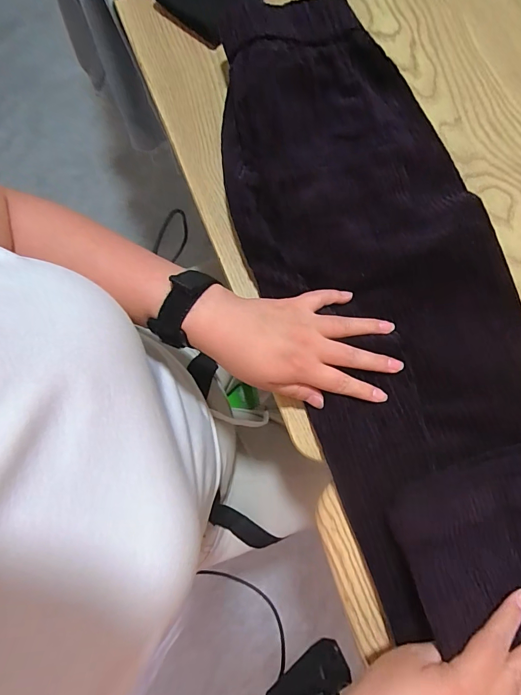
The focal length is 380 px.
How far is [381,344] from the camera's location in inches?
12.85

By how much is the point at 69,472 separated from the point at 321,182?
30.4 centimetres

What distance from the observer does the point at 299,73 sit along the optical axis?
378 mm

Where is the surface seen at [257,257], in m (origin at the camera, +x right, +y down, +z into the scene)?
(0.004, -0.081, 0.356)

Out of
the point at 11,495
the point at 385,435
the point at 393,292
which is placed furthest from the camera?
the point at 393,292

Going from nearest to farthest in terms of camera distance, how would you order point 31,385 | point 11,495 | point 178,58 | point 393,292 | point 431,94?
point 11,495 → point 31,385 → point 393,292 → point 431,94 → point 178,58

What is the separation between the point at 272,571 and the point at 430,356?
2.844ft

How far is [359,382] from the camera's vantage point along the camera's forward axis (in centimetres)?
32.0

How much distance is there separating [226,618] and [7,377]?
1.07m

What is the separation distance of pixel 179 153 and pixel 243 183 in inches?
3.96

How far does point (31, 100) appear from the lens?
1.34 meters

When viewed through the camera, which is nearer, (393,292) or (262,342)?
(262,342)

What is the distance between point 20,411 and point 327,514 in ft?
0.79

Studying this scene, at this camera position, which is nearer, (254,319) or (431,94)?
(254,319)

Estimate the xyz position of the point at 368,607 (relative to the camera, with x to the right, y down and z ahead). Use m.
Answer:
(0.094, 0.220, 0.302)

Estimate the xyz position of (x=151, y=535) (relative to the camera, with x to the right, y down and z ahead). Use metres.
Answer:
(-0.059, 0.111, 0.231)

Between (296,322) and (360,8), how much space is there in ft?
1.26

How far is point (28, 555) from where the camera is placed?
188 mm

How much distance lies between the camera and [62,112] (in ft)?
4.33

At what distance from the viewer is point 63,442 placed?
0.22m

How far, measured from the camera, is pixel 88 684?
0.20 m

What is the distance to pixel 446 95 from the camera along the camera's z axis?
1.285 feet
